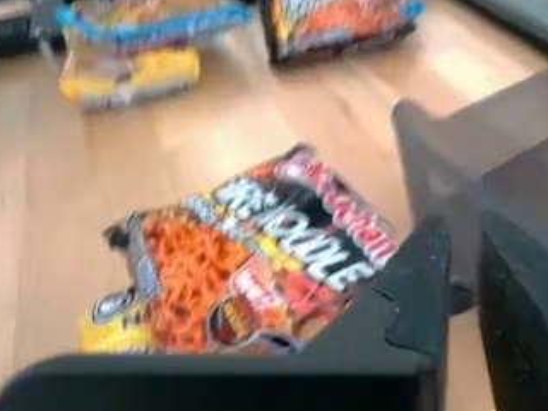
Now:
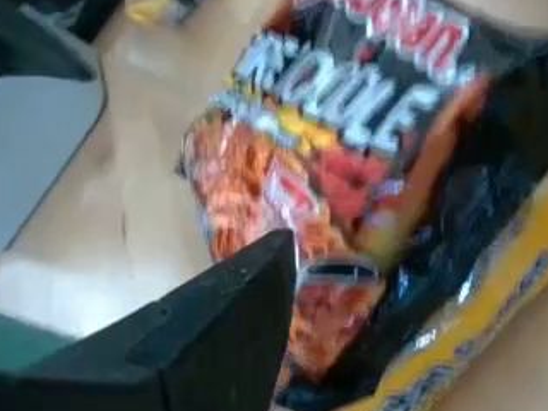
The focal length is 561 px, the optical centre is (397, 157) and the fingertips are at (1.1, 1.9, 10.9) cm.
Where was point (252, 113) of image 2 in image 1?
[226, 226]
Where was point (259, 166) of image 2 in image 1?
[231, 262]
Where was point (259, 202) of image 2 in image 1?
[225, 283]
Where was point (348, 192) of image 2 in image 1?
[302, 301]
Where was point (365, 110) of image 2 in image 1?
[326, 261]
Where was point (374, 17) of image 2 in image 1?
[340, 213]
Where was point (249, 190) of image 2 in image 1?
[216, 273]
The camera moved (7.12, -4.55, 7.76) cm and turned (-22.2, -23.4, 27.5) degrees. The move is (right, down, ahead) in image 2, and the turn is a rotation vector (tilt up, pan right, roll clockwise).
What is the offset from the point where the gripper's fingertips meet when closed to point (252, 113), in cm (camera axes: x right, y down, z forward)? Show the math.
In image 1: (226, 226)
Lens distortion: small
With the camera's turn undone = (226, 226) rotated by (22.2, 23.4, -27.5) degrees = (452, 27)
Disparity in x = 452 - 252 = 200 px
Pixels from centre = 452 - 397 = 55 px
Depth = (focal length × move right - pixels from centre × move ahead) / disparity = (561 × 7.12 - 55 × 7.76) / 200 = (3994.32 - 426.8) / 200 = 3567.52 / 200 = 17.8 cm
Right of the camera = (x - centre x) × depth / focal length = (252 - 397) × 17.8 / 561 = -4.6 cm
Down from the camera = (y - centre y) × depth / focal length = (113 - 157) × 17.8 / 561 = -1.4 cm
Offset = (right, down, depth) - fingertips = (-4.6, -1.4, 17.8) - (1.1, 1.9, 10.9) = (-5.7, -3.3, 6.9) cm
If I closed now, would that point be between the fingertips? no
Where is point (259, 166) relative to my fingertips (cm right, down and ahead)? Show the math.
In image 1: (231, 262)
Lens distortion: small
With the camera's turn undone = (231, 262) rotated by (22.2, 23.4, -27.5) degrees = (473, 56)
Disparity in x = 473 - 259 = 214 px
Pixels from centre = 473 - 397 = 76 px
Depth = (focal length × move right - pixels from centre × move ahead) / disparity = (561 × 7.12 - 76 × 7.76) / 214 = (3994.32 - 589.76) / 214 = 3404.56 / 214 = 15.9 cm
Right of the camera = (x - centre x) × depth / focal length = (259 - 397) × 15.9 / 561 = -3.9 cm
Down from the camera = (y - centre y) × depth / focal length = (166 - 157) × 15.9 / 561 = 0.3 cm
Offset = (right, down, depth) - fingertips = (-3.9, 0.3, 15.9) - (1.1, 1.9, 10.9) = (-5.0, -1.6, 5.0) cm
If I closed now, would that point be between the fingertips? no
